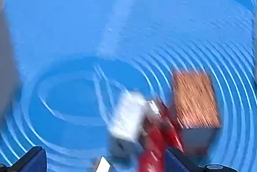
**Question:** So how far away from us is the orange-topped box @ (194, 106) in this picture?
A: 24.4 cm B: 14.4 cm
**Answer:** A

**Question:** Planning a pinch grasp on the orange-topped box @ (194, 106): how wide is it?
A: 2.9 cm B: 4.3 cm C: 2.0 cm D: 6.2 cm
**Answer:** B

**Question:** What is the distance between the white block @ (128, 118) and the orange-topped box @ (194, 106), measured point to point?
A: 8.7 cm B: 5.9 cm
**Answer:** B

